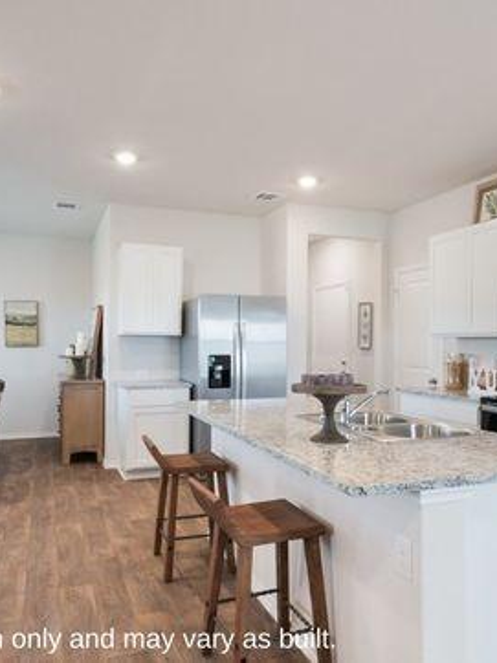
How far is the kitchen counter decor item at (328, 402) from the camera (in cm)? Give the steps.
Edges: (291, 390), (367, 390)
Real size ~ 29.3 cm
Apparent size = 367 - 291 = 76 px
Focal length ~ 530 px
Depth = focal length * real size / apparent size = 530 * 29.3 / 76 = 204.3 cm
